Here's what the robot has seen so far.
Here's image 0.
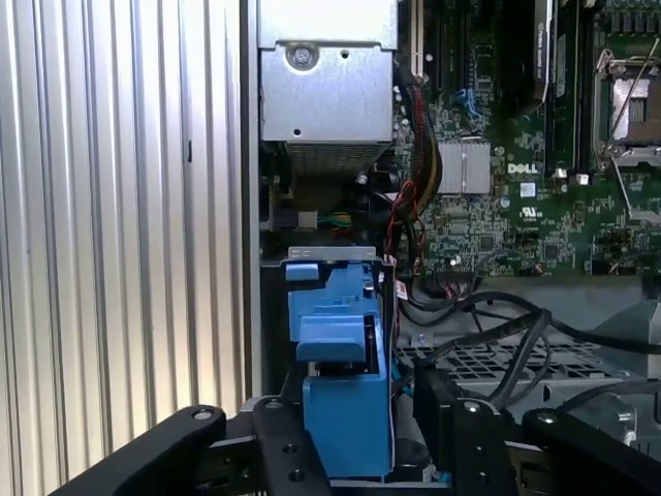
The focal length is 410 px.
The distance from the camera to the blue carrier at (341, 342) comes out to 13.0 cm.
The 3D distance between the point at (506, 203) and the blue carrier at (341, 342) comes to 26.6 cm.
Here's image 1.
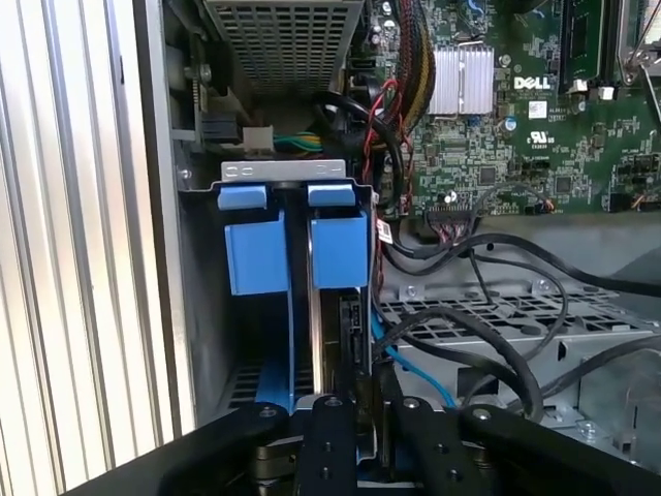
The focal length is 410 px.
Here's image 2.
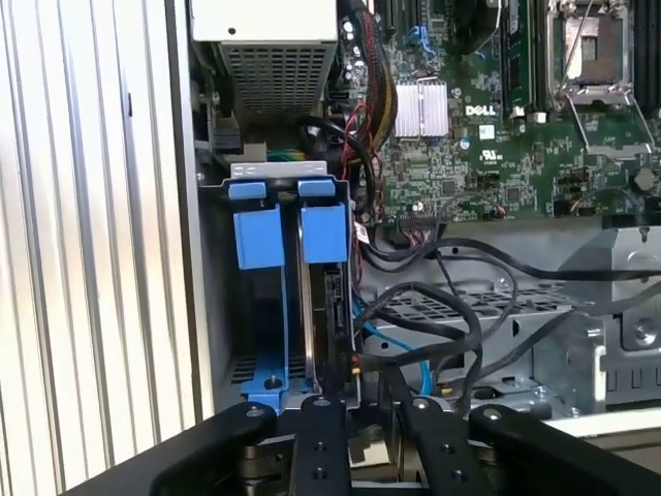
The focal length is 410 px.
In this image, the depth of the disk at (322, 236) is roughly 19.1 cm.
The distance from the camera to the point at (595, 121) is 35.6 cm.
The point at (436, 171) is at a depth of 33.8 cm.
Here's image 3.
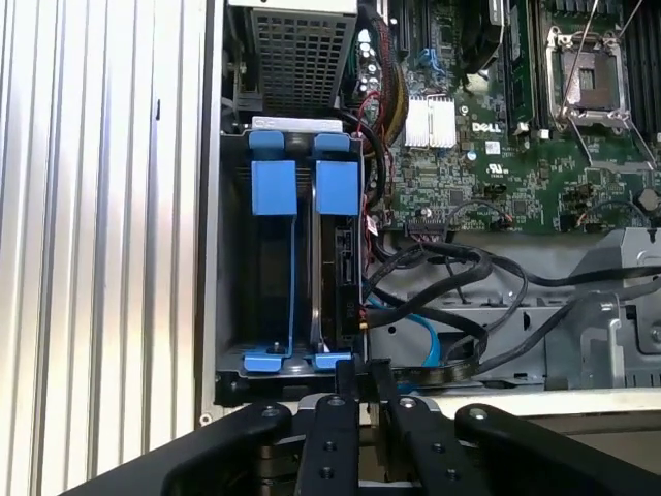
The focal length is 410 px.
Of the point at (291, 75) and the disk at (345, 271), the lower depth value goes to the disk at (345, 271).
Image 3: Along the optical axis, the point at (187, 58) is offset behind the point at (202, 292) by 18.1 cm.
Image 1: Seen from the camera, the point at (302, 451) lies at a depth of 8.9 cm.
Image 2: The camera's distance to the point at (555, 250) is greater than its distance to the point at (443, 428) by 27.7 cm.
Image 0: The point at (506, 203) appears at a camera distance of 34.2 cm.
